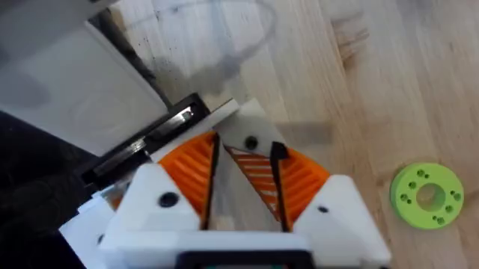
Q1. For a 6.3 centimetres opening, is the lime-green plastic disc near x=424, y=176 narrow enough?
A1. nope

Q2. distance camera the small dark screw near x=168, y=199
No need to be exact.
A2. 14 centimetres

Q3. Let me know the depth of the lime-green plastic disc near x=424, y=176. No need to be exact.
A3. 36 centimetres

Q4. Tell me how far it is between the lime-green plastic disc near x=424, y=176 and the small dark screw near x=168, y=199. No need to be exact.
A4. 36 centimetres

